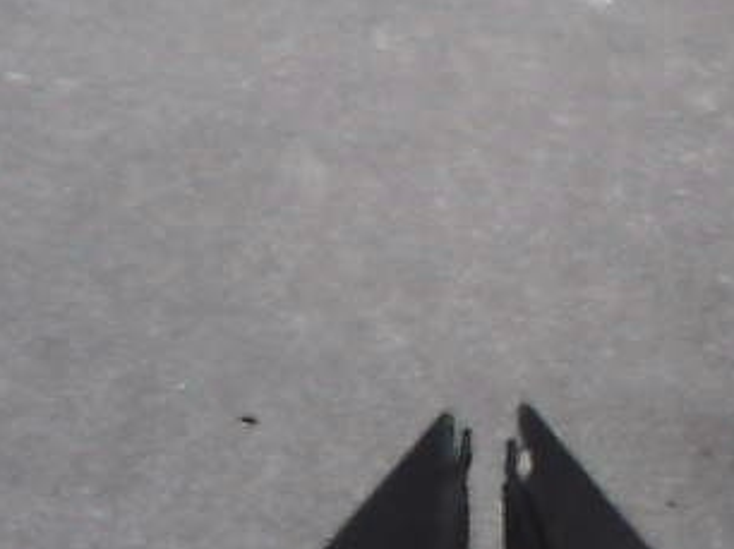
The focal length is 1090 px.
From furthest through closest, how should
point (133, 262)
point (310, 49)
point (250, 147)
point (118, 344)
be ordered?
1. point (310, 49)
2. point (250, 147)
3. point (133, 262)
4. point (118, 344)

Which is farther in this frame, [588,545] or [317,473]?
[317,473]

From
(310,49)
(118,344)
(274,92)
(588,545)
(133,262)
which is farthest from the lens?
(310,49)

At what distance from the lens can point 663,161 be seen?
14.55 inches

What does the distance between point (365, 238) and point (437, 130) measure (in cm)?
6.6

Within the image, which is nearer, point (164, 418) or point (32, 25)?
point (164, 418)

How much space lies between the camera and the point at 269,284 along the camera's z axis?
0.30 metres

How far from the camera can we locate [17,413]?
0.26 m

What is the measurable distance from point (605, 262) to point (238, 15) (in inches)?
7.07

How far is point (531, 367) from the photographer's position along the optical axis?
0.946ft

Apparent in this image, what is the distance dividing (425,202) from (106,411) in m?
0.12

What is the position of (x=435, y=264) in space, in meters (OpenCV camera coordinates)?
(0.020, -0.003, 0.316)

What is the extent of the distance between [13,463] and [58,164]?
11.2 centimetres

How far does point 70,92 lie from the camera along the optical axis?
0.37 m

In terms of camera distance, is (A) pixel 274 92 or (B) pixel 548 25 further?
(B) pixel 548 25

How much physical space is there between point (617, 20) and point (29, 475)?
306 mm

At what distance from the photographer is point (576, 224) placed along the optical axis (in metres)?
0.34

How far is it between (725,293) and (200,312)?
0.15 meters

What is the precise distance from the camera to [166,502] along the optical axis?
0.815 ft

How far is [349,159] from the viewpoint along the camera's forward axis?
35.3 centimetres

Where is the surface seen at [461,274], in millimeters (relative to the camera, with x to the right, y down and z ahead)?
(27, 0, 314)

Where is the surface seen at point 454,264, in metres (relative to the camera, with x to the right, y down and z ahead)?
(0.025, -0.003, 0.317)

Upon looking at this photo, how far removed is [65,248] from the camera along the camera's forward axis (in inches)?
12.13
